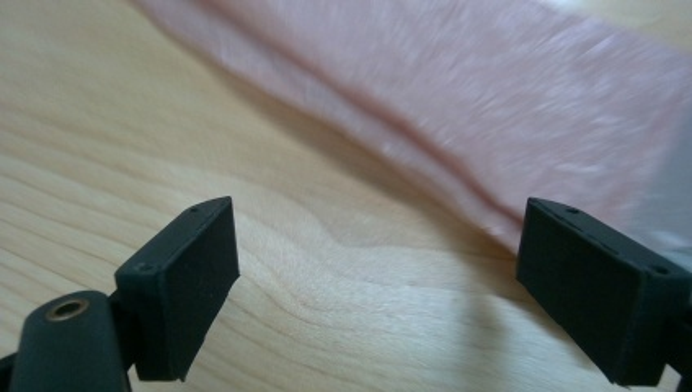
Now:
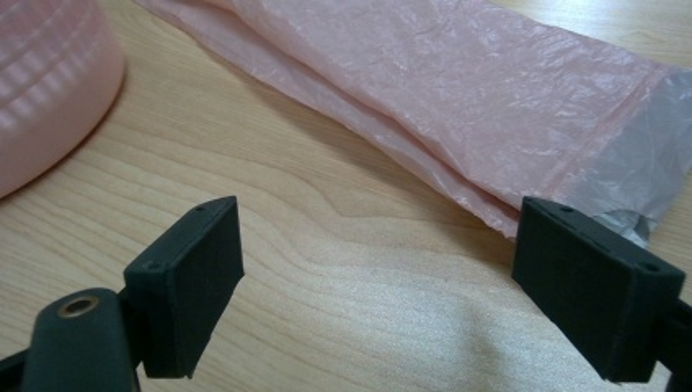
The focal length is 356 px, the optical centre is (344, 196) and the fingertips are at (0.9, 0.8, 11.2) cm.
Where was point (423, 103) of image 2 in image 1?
[437, 105]
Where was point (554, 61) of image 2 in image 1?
[581, 55]
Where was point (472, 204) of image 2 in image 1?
[502, 234]
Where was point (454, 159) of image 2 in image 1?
[480, 178]
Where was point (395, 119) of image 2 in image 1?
[407, 127]
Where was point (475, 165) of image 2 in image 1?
[505, 186]
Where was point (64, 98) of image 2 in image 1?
out of view
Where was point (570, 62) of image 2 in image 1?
[600, 57]
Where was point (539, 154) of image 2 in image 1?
[580, 171]
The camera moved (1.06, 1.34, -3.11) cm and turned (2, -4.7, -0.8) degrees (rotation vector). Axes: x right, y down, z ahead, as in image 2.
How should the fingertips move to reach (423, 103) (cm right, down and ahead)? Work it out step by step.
Same point in image 1: (437, 105)
Lens distortion: small
Corrected for the turn = (437, 105) rotated by (-2, 4.7, 0.8) degrees = (469, 118)
Parallax in x = 469 - 423 = 46 px
Pixels from centre = 469 - 344 = 125 px
Depth = (focal length * move right - pixels from centre * move ahead) / parallax = (356 * 1.06 - 125 * (-3.11)) / 46 = (377.36 - (-388.75)) / 46 = 766.11 / 46 = 16.7 cm
Right of the camera = (x - centre x) * depth / focal length = (423 - 344) * 16.7 / 356 = 3.7 cm
Down from the camera = (y - centre y) * depth / focal length = (103 - 196) * 16.7 / 356 = -4.4 cm
From the fingertips = (right, down, depth) - fingertips = (3.7, -4.4, 16.7) - (0.9, 0.8, 11.2) = (2.8, -5.2, 5.5) cm
Between the fingers? no
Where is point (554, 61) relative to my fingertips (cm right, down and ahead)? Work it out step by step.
Same point in image 1: (581, 55)
Lens distortion: small
Corrected for the turn = (581, 55) rotated by (-2, 4.7, 0.8) degrees = (624, 65)
Parallax in x = 624 - 554 = 70 px
Pixels from centre = 624 - 344 = 280 px
Depth = (focal length * move right - pixels from centre * move ahead) / parallax = (356 * 1.06 - 280 * (-3.11)) / 70 = (377.36 - (-870.8)) / 70 = 1248.16 / 70 = 17.8 cm
Right of the camera ~ 10.6 cm
Down from the camera ~ -6.9 cm
From the fingertips = (right, down, depth) - fingertips = (10.6, -6.9, 17.8) - (0.9, 0.8, 11.2) = (9.7, -7.7, 6.6) cm
Between the fingers? no
